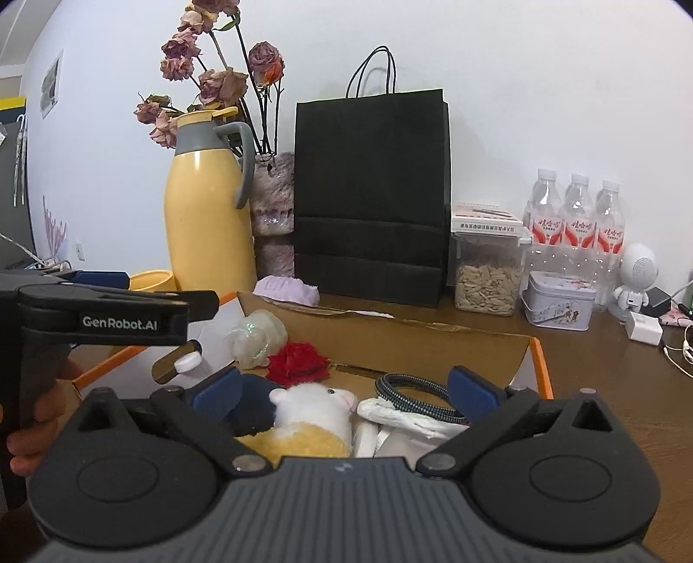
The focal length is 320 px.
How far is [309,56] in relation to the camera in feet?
1.72

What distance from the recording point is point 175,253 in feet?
1.43

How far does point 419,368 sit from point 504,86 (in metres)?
0.48

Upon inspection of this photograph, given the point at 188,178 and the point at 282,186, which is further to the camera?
the point at 282,186

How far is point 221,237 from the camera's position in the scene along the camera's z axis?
17.19 inches

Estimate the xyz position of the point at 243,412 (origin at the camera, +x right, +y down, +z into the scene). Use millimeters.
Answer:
(-78, 93, 225)

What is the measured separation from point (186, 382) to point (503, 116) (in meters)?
0.59

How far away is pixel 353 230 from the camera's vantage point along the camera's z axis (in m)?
0.50

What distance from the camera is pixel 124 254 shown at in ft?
3.24

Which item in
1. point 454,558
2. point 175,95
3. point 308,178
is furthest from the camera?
point 175,95

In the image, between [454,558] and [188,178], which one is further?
[188,178]

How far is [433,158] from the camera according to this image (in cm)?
41.1

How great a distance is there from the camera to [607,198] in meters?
0.39

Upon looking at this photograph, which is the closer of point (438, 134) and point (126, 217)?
point (438, 134)

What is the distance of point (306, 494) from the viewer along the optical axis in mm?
47

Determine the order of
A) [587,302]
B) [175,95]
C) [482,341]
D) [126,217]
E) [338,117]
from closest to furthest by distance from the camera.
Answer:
1. [482,341]
2. [587,302]
3. [338,117]
4. [175,95]
5. [126,217]

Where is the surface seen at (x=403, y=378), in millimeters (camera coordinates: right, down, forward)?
(53, 81, 285)

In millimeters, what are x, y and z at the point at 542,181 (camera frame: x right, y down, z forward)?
(318, -175, 431)

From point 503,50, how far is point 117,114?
1153 mm

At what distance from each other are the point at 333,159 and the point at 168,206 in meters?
0.26

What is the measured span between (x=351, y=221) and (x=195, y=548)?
492 millimetres

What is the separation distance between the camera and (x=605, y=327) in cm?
38.7

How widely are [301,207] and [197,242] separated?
188mm
